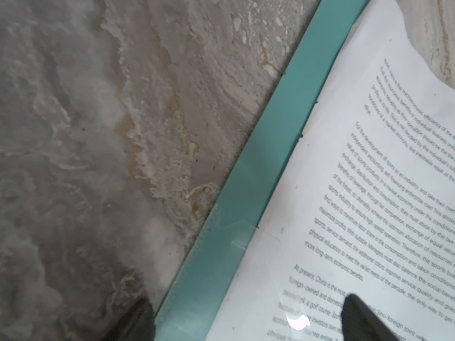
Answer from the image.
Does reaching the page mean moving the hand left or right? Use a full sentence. The lateral correction needed for the page is to the right.
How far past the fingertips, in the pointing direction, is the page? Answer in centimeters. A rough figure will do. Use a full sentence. Along the gripper's pointing direction, the page lies ahead of the fingertips by 8 cm.
